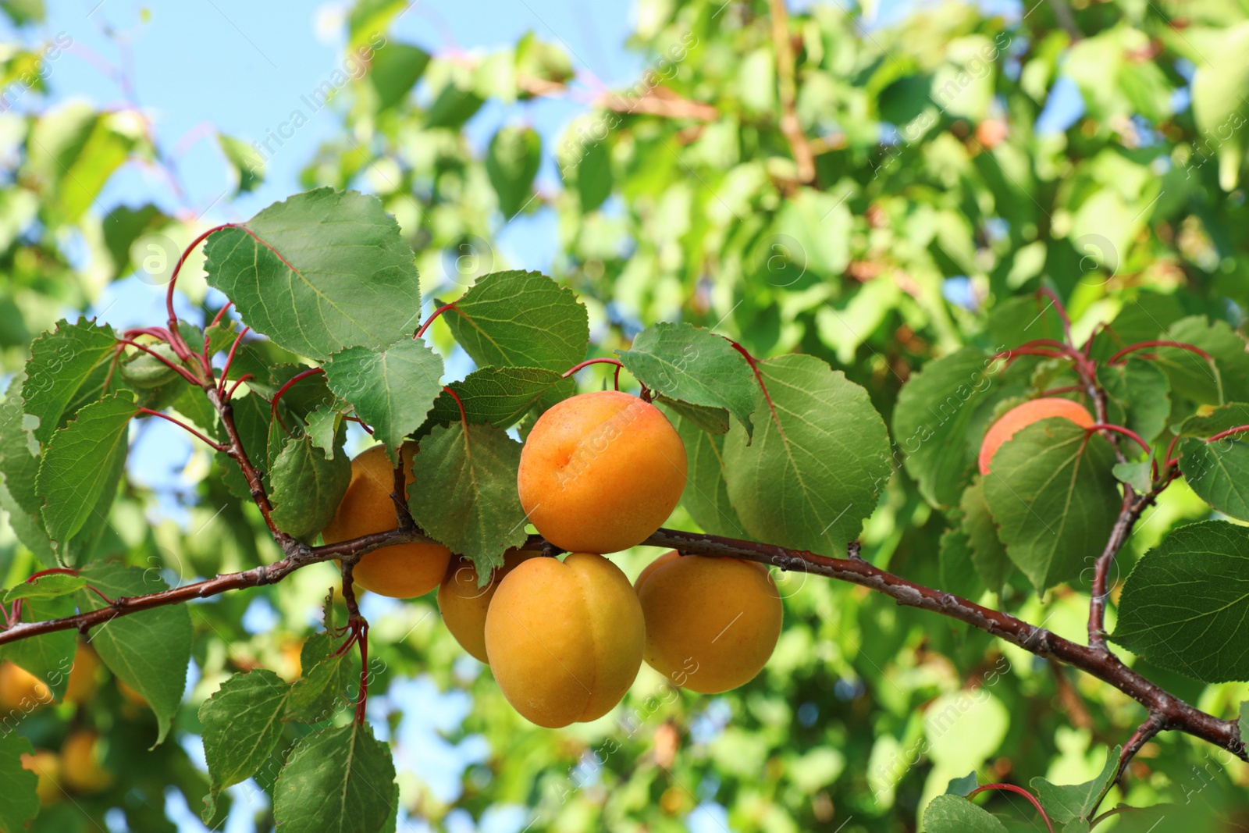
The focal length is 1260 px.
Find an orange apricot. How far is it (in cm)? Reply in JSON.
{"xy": [601, 472], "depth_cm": 33.1}
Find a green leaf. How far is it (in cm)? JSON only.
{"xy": [318, 272], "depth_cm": 36.0}
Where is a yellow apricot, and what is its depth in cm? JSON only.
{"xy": [565, 638], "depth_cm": 33.1}
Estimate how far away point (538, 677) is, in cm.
33.6
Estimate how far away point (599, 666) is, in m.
0.336
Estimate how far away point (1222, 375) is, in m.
0.485
